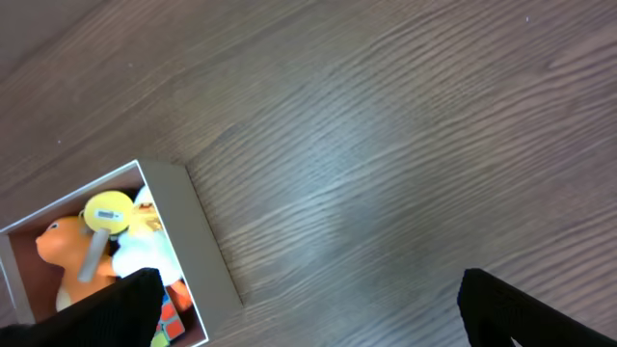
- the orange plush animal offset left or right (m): left: 0.281
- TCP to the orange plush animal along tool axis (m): 0.217
